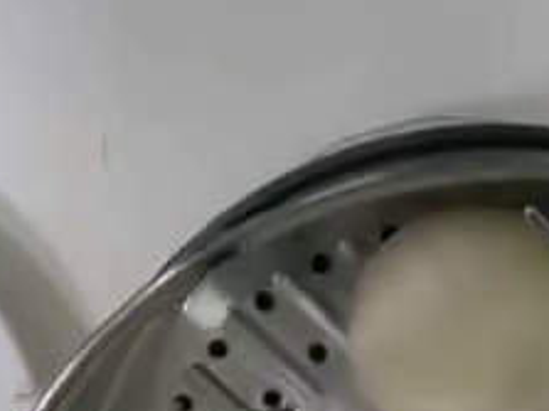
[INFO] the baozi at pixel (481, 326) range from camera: 9.0 inches
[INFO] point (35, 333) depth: 17.2 inches
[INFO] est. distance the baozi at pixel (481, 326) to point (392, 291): 1.1 inches
